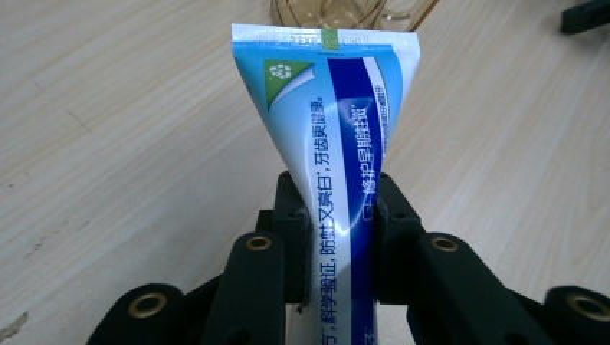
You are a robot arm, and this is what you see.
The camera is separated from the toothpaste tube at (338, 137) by 8.4 cm.
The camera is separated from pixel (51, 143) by 15.7 cm.
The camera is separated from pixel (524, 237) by 18.5 cm.
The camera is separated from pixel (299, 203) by 8.5 cm.
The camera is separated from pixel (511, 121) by 21.8 cm.
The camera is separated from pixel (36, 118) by 16.0 cm.
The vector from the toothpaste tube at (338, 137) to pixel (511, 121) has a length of 19.3 cm.
